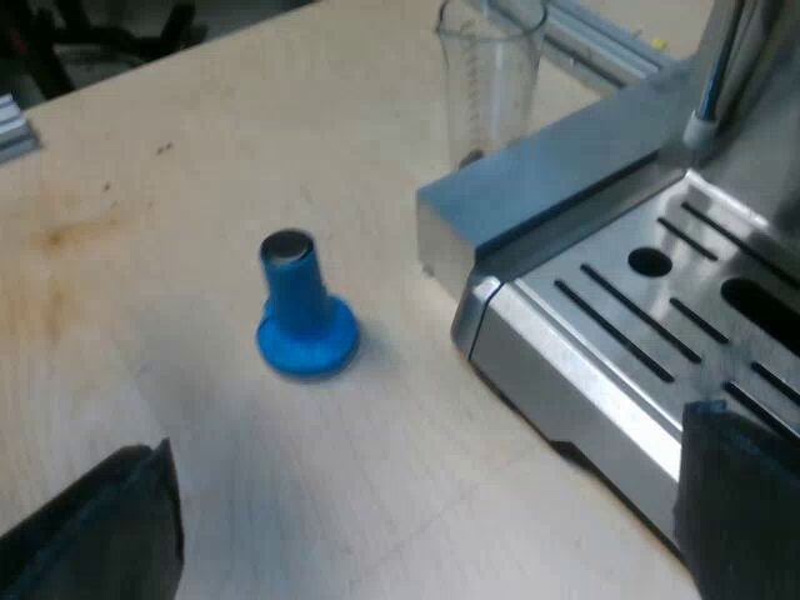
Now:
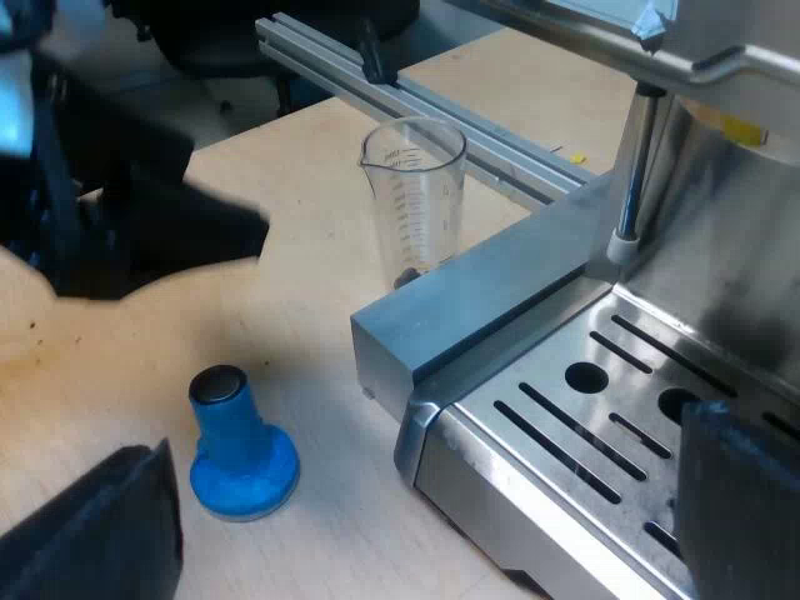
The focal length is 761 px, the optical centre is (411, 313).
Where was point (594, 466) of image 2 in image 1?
[650, 348]
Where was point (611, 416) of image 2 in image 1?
[672, 301]
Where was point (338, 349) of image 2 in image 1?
[400, 228]
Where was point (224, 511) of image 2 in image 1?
[287, 370]
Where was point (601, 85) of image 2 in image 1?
out of view
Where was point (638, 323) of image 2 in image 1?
[708, 211]
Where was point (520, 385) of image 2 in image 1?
[582, 266]
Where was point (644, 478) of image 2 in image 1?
[699, 361]
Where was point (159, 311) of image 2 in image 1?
[227, 181]
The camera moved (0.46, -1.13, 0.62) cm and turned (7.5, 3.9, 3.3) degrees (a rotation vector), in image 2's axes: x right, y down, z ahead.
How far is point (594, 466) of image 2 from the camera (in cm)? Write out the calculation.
Same point in image 1: (650, 348)
Lens distortion: small
With the camera's turn undone = (650, 348) rotated by (-7.5, -3.9, -3.3) degrees = (601, 435)
Disparity in y = 435 - 466 = -31 px
Pixels from centre = 435 - 313 = 122 px
Depth = (focal length · move down - pixels from centre · move ahead) / disparity = (761 · (-1.13) - 122 · 0.62) / (-31) = (-859.93 - 75.64) / (-31) = -935.57 / (-31) = 30.2 cm
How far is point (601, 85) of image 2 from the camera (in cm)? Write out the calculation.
Same point in image 1: out of view, so can't triangulate
Depth ≈ 64.6 cm
